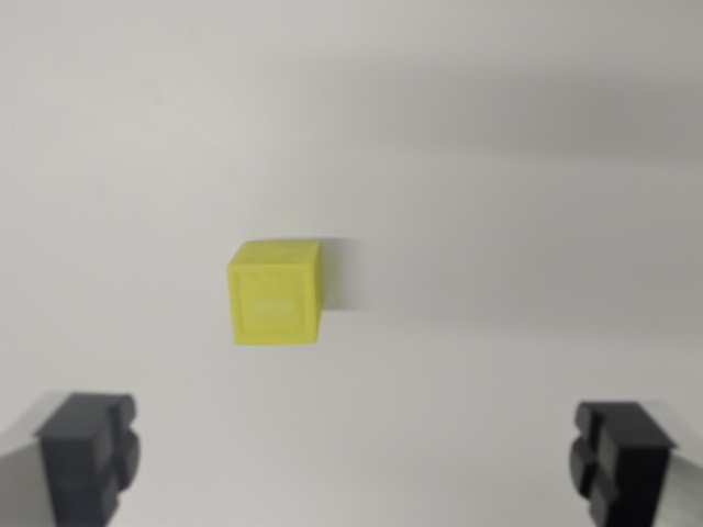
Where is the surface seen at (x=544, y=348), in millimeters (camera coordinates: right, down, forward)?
(136, 62, 412)

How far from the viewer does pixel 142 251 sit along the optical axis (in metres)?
0.40

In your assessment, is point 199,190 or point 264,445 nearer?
point 199,190

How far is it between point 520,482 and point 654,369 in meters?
0.14

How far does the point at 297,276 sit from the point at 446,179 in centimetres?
12.3

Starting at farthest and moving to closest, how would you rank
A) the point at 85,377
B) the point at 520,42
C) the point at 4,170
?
1. the point at 85,377
2. the point at 4,170
3. the point at 520,42

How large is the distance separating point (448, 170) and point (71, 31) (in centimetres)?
26.0

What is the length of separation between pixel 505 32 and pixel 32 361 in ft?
1.34

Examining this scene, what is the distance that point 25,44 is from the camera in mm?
361

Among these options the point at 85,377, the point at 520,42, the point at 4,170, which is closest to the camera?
the point at 520,42

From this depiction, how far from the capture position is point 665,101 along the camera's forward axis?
0.36m

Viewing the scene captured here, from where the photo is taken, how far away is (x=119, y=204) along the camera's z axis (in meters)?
0.39

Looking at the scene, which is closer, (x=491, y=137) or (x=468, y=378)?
(x=491, y=137)

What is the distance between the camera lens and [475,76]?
1.190 ft

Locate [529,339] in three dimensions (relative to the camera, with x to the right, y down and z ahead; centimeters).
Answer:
(12.5, 5.5, 41.0)

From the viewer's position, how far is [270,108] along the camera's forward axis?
1.211 feet

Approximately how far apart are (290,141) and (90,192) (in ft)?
0.47

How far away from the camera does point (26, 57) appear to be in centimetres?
36.3

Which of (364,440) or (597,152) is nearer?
(597,152)

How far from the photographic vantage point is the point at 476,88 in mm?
365

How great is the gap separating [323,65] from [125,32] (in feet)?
0.42

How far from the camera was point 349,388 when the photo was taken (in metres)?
0.42

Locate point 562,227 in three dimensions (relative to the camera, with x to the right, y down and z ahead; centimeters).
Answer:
(14.1, -2.6, 38.8)
